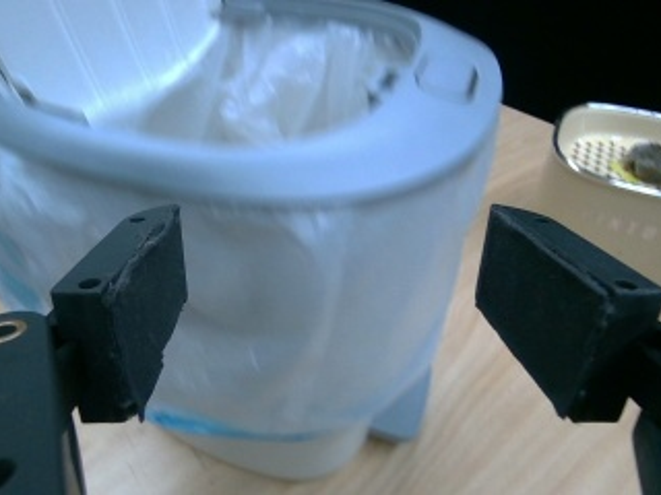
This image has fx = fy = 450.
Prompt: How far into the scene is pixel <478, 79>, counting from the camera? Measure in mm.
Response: It's 178 millimeters away.

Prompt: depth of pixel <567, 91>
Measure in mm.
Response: The depth is 1070 millimeters.

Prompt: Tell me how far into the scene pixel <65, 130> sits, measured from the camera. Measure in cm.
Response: Roughly 14.4 centimeters.

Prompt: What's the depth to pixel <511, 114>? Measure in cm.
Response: Somewhere near 70.7 centimeters.

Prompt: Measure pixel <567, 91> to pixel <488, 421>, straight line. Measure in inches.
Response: It comes to 38.7 inches.

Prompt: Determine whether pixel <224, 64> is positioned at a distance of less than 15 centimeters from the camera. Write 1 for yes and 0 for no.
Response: 0

